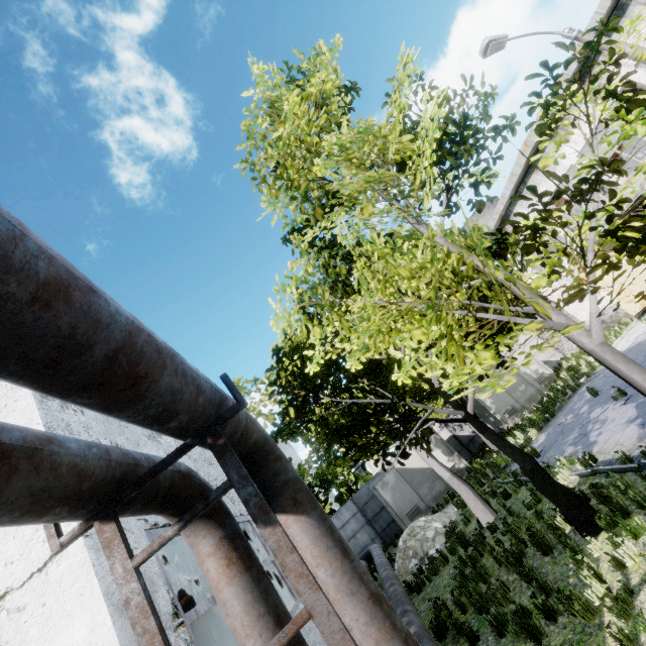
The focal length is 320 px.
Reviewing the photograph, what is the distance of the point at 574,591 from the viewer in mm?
5242

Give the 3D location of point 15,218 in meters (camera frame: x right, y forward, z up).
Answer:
(-1.19, 1.25, 0.40)

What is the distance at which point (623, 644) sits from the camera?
4.30m

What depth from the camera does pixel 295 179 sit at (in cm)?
510

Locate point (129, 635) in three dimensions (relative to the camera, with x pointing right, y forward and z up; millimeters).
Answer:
(-1965, 3283, -3175)

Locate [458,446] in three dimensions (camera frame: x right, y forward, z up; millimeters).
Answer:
(10009, 23812, -9116)

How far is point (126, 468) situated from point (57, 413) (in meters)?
2.84

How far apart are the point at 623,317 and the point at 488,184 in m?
22.8

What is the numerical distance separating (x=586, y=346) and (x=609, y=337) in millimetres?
19323

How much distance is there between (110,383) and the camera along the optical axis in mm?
1716

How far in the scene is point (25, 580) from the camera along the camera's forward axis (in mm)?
3430

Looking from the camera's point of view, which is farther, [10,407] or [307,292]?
[10,407]

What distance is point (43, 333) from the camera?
4.28 feet

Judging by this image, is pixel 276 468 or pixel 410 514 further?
pixel 410 514

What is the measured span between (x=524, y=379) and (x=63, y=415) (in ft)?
81.2

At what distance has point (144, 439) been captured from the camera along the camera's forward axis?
21.6 feet

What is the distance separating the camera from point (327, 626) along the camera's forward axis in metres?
2.13

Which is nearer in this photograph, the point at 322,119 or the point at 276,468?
the point at 276,468

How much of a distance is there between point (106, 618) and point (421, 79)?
7.91 meters

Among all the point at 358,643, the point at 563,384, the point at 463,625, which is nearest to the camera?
the point at 358,643

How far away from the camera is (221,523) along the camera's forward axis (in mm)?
3969

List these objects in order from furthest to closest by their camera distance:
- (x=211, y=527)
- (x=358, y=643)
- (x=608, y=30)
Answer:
(x=211, y=527) → (x=358, y=643) → (x=608, y=30)

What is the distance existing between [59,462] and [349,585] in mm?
3147
